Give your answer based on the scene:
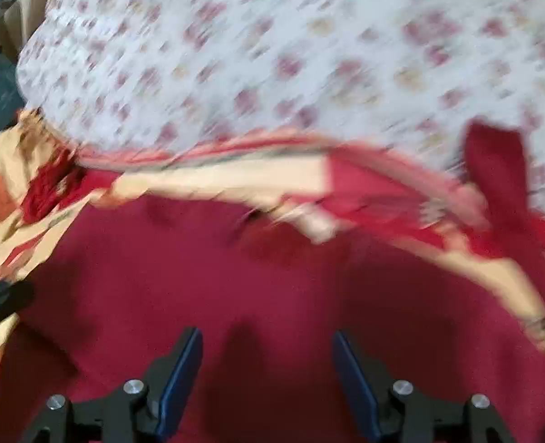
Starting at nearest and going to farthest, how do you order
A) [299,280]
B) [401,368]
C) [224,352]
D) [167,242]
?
[401,368]
[224,352]
[299,280]
[167,242]

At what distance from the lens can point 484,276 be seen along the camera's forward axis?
0.171 metres

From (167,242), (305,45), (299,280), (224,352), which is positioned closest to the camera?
(224,352)

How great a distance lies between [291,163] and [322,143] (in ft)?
0.120

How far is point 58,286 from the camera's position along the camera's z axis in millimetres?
175

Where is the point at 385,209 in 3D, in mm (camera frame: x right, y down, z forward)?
(100, -13, 233)

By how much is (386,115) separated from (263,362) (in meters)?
0.230

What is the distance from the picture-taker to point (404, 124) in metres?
0.228

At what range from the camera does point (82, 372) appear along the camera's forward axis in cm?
13.2

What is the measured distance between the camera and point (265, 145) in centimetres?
28.0

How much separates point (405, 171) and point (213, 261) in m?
0.176

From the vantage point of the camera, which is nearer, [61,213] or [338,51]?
[338,51]

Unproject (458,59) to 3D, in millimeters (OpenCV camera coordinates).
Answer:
(180, -167, 192)

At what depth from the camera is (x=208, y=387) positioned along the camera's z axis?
12.7 centimetres

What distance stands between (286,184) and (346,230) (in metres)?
0.079

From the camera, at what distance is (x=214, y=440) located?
10.5 centimetres

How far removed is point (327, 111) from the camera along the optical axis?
25.2 centimetres

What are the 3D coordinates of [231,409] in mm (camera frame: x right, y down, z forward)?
(-21, 96, 118)

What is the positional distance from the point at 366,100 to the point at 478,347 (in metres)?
0.222

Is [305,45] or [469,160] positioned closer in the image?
[469,160]

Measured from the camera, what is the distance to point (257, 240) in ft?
0.684

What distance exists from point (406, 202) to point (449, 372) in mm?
154

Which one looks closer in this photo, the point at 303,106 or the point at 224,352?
the point at 224,352
